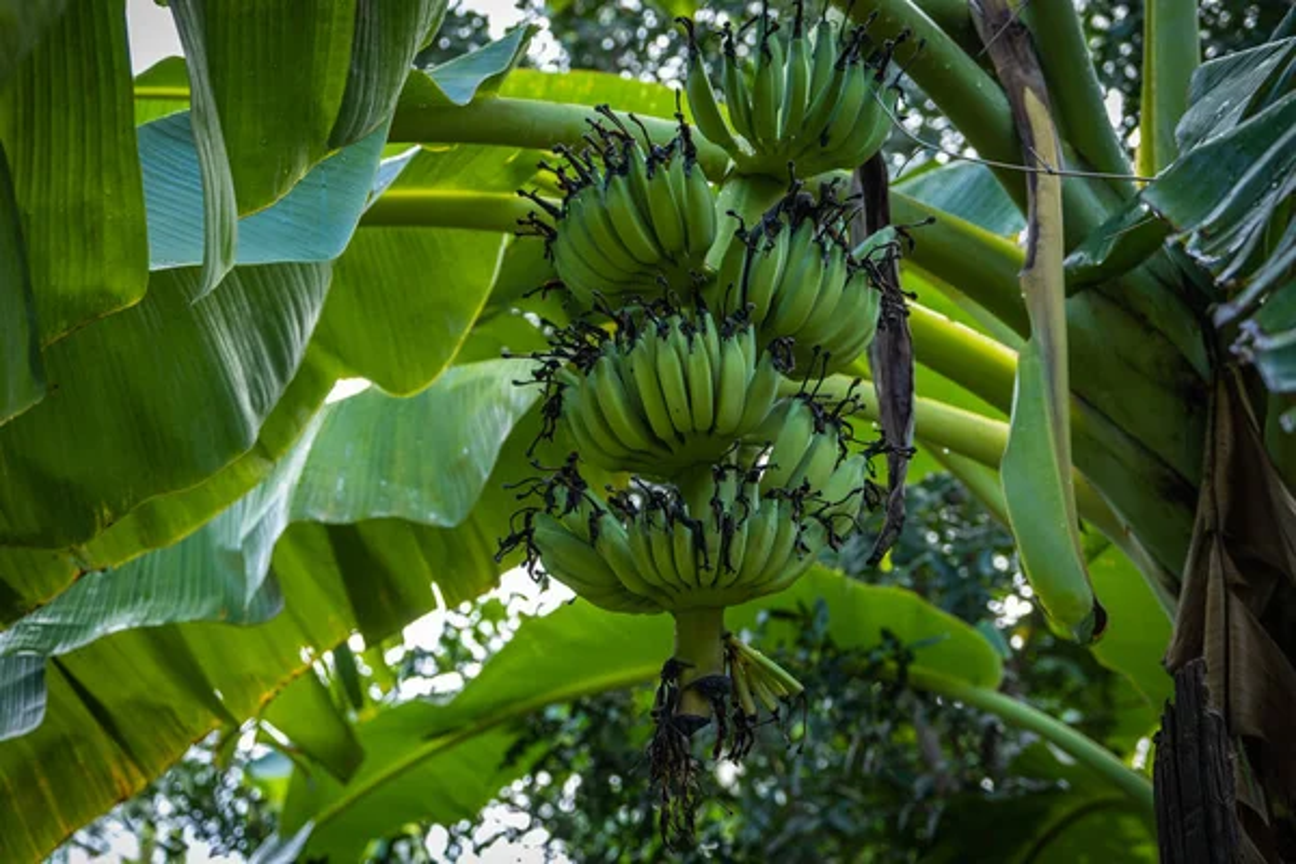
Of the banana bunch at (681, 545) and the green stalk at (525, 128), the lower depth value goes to the banana bunch.
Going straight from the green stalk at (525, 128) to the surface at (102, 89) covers 54 centimetres.
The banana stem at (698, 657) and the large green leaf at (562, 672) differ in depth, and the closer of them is the banana stem.
